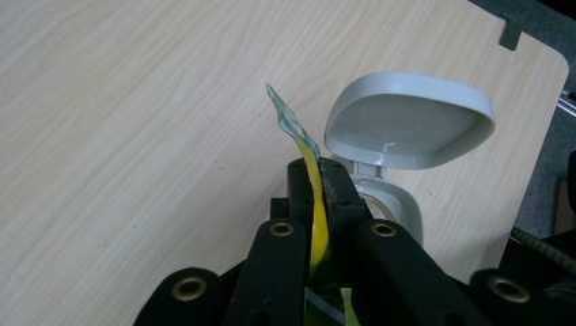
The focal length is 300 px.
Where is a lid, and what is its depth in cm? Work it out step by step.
Position in the image: (410, 118)
Endpoints: (331, 109), (491, 134)
Size in the image = √((491 - 331)² + (134 - 109)²) = 162 px
Actual size ≈ 7.3 cm
Depth = focal length × actual size / size in the image = 300 × 7.3 / 162 = 13.5 cm
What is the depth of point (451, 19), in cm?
36.7
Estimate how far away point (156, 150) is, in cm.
28.3
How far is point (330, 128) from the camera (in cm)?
15.8
